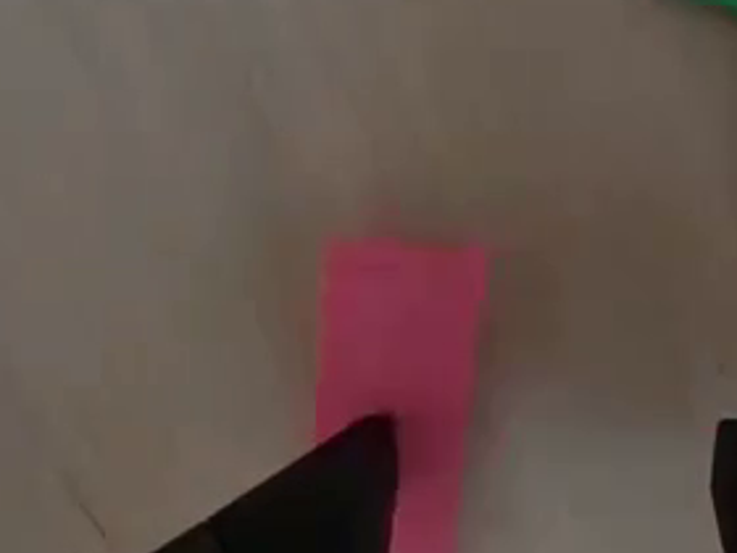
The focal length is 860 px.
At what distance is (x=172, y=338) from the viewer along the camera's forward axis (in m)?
0.115

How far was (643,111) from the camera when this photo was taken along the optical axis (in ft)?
0.343

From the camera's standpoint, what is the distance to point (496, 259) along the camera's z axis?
110mm

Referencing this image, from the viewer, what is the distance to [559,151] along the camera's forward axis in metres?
0.106

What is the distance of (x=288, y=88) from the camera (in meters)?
0.107

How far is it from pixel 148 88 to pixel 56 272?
0.026m

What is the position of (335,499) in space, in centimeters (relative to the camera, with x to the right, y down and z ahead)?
(-0.3, 2.1, 8.2)

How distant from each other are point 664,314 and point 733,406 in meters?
0.017

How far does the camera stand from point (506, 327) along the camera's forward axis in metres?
0.112

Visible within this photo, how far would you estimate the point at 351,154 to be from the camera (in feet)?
0.355

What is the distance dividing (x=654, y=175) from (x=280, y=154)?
0.155 ft

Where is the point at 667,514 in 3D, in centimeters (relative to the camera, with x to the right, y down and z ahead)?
(4.3, 3.4, 11.7)

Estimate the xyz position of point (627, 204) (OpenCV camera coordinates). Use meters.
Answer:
(0.034, -0.009, 0.107)

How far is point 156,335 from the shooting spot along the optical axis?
0.115 meters

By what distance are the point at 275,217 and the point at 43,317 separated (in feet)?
0.106

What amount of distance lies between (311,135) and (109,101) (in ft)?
0.080

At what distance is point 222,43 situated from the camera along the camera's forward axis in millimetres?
106

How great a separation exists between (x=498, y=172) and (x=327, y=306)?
0.027 metres
